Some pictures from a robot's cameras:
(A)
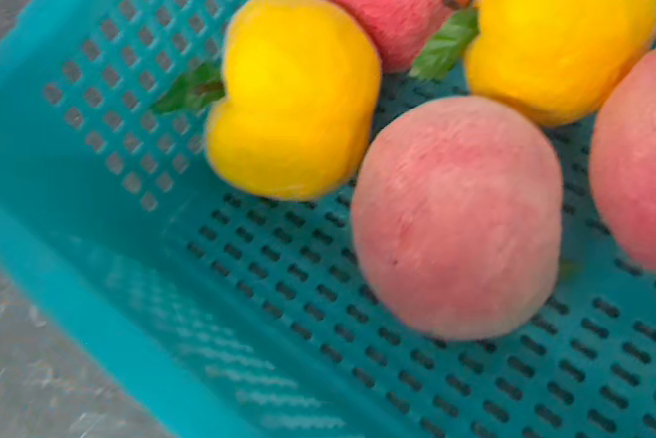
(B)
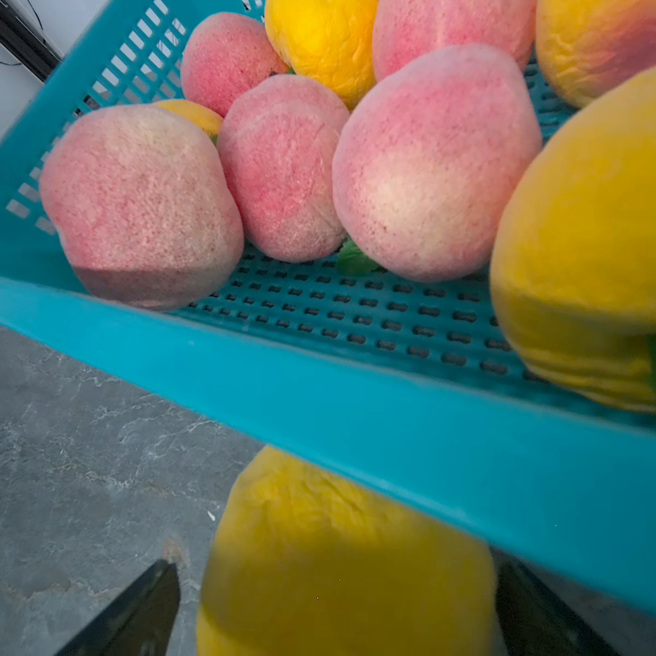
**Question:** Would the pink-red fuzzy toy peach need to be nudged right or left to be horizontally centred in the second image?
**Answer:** right

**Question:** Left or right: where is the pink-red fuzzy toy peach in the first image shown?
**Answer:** right

